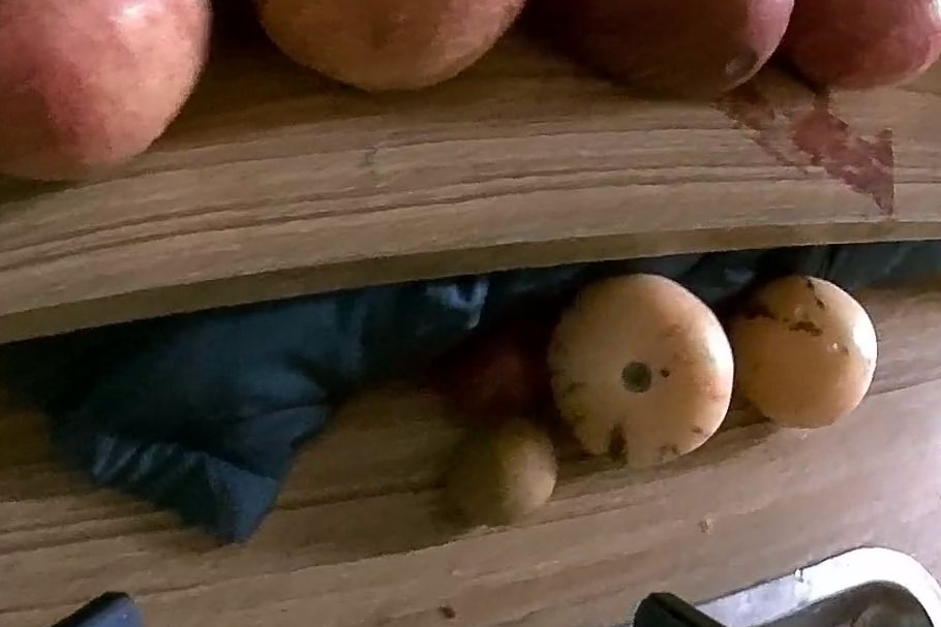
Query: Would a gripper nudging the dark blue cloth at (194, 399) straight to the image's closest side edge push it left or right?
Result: left
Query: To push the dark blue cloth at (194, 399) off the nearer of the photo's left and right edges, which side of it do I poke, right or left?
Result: right
